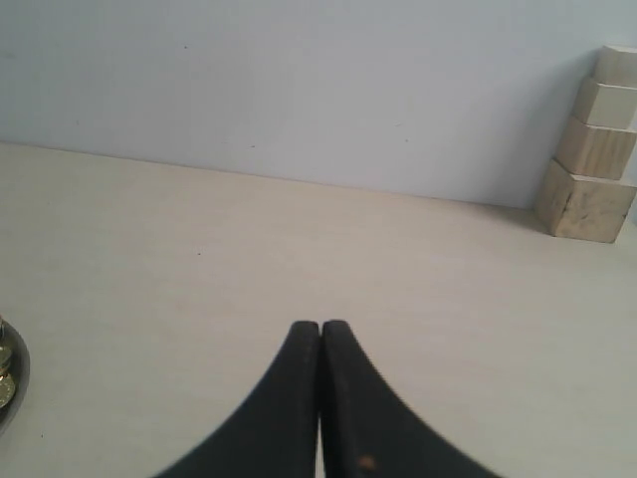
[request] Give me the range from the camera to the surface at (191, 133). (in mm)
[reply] It's about 668mm away.
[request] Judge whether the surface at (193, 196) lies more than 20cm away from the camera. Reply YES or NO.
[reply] YES
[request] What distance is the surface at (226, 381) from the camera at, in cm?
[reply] I'd say 36.7cm.
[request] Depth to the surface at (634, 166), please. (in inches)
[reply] 26.2in or so.
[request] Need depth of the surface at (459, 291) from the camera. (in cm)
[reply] Maybe 50.3cm.
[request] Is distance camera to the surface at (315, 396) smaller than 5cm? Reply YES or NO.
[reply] NO
